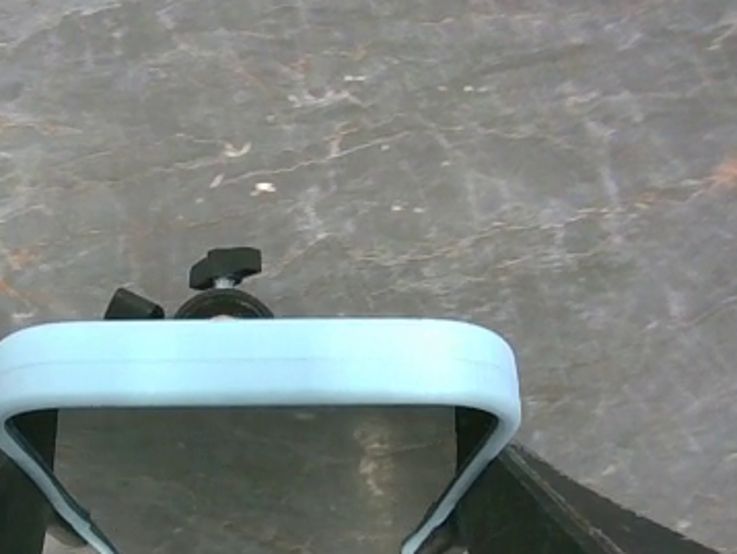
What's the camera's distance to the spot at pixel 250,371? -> 10.4 centimetres
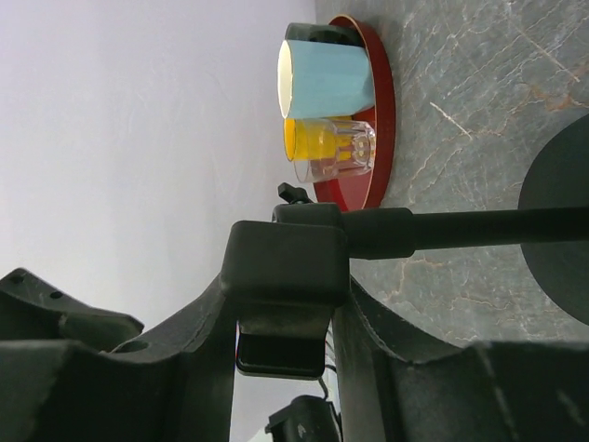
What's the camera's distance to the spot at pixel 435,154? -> 33.5 centimetres
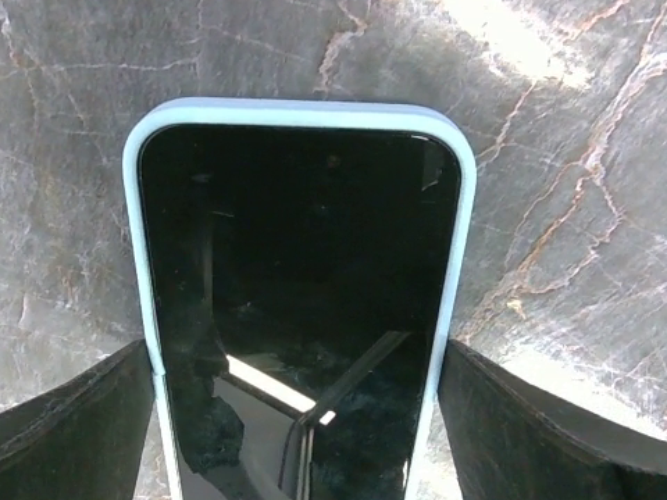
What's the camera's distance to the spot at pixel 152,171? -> 11.7 centimetres
